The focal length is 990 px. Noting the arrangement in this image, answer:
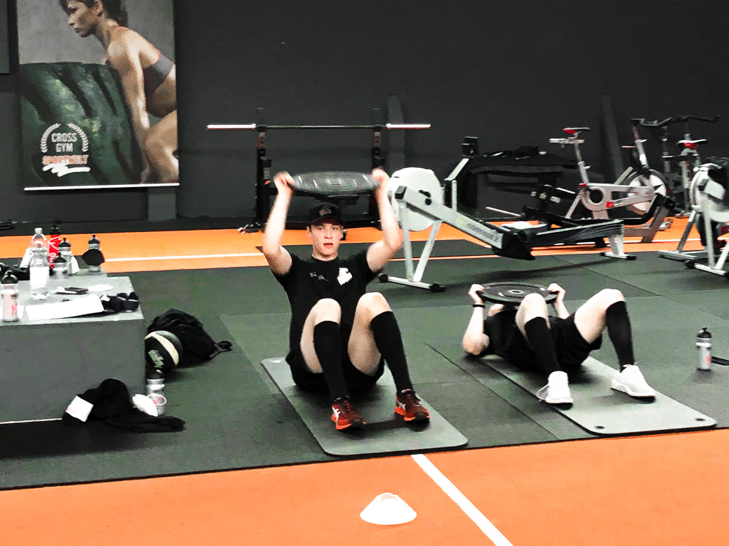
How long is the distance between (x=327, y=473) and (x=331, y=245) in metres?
0.97

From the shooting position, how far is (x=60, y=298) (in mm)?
4263

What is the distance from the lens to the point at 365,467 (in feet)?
11.3

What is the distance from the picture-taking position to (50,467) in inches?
136

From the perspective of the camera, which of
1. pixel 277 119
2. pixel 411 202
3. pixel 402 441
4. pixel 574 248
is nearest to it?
pixel 402 441

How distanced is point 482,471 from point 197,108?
24.5 ft

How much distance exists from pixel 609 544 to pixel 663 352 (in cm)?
241

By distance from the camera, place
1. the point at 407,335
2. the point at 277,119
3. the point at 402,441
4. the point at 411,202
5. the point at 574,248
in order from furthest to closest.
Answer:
the point at 277,119 → the point at 574,248 → the point at 411,202 → the point at 407,335 → the point at 402,441

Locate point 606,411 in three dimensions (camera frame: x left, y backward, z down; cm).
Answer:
(-98, -399, 56)

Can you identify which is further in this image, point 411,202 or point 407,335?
point 411,202

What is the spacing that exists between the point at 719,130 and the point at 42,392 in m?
9.53

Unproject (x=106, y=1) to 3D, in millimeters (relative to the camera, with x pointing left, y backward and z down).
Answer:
(2455, -9585, -2592)

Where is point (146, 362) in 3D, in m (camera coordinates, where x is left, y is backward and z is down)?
(1.00, -4.63, 0.41)

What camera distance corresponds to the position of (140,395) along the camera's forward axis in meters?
3.95

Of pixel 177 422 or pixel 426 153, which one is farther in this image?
pixel 426 153

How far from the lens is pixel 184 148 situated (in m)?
10.2

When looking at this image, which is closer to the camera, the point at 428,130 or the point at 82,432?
the point at 82,432

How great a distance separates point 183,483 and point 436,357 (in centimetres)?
194

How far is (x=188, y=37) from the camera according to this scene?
33.0ft

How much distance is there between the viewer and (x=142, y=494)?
127 inches

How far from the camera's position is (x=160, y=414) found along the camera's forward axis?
3940mm

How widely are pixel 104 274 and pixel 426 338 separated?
172 cm

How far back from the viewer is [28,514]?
3.07 m
